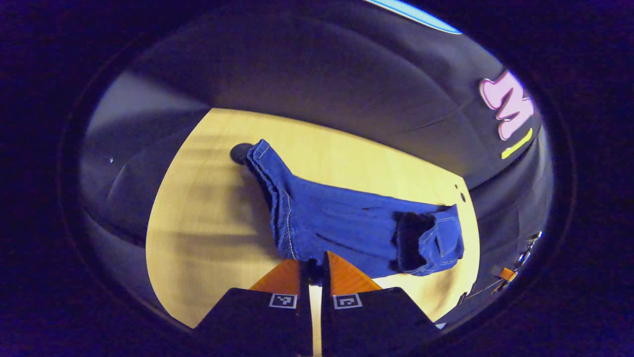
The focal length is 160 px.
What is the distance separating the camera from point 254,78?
183 millimetres

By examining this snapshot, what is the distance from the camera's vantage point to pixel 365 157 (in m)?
0.337

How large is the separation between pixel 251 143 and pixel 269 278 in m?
0.261

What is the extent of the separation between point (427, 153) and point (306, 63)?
1.352ft

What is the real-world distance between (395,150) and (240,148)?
0.377 metres

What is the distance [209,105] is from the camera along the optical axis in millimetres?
247

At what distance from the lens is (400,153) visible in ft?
1.285

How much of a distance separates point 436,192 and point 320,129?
1.268 feet

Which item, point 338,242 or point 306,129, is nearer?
point 338,242

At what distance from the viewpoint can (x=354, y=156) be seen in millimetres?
328

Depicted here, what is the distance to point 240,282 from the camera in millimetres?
163

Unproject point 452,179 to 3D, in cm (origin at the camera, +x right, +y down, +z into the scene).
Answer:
(53.6, -1.0, 45.5)

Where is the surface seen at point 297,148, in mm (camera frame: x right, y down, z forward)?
(-36, -73, 295)

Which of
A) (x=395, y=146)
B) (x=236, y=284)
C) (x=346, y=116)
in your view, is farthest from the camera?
(x=395, y=146)

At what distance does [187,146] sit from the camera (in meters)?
0.228

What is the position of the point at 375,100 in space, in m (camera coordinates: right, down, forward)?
(0.100, -0.156, 0.223)

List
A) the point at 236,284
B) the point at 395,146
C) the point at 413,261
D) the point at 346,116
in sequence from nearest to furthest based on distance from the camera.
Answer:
the point at 236,284, the point at 413,261, the point at 346,116, the point at 395,146

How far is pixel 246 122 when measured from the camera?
29.0 centimetres

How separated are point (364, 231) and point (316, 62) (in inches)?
11.66

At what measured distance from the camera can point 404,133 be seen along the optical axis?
0.997 feet

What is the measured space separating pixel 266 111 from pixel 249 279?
1.128 feet

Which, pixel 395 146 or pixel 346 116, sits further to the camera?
pixel 395 146

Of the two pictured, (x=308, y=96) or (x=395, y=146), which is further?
(x=395, y=146)
